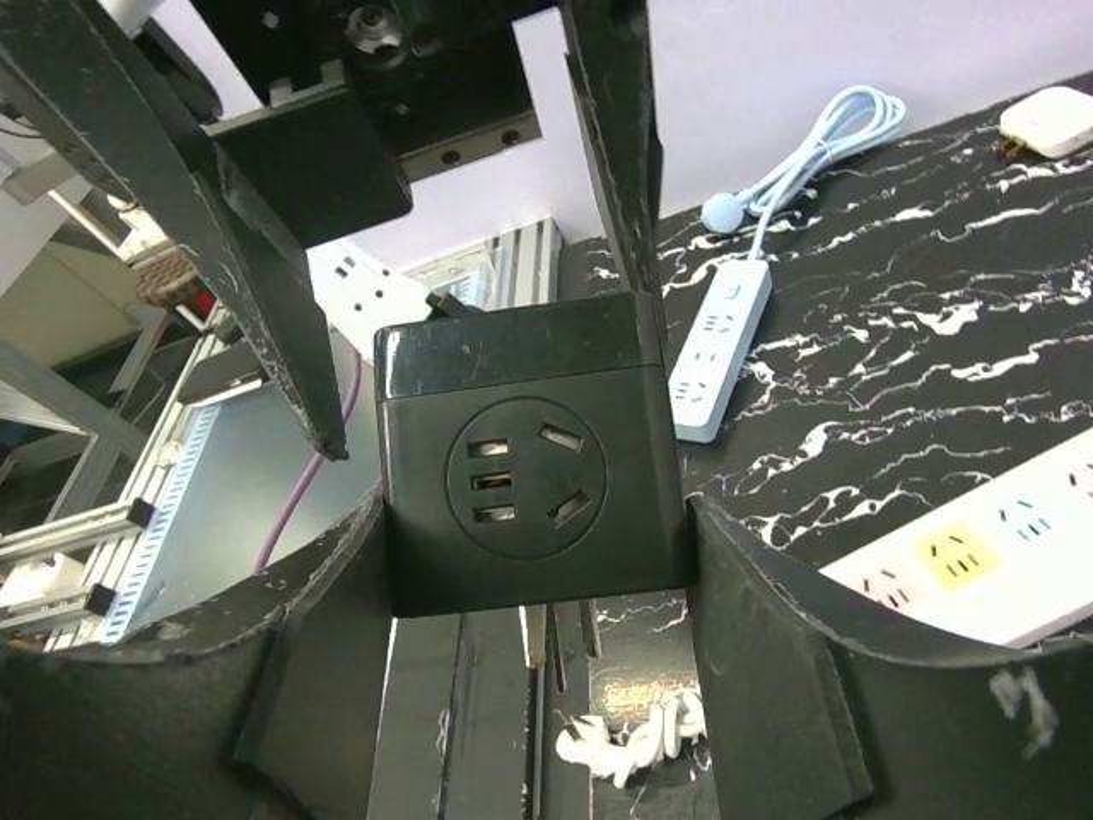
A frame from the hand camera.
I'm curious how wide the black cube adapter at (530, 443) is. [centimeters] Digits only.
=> 5.7
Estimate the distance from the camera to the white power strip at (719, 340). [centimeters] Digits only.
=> 53.5
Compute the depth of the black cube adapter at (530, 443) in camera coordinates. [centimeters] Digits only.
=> 12.9
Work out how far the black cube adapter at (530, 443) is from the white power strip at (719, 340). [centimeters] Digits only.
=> 43.4
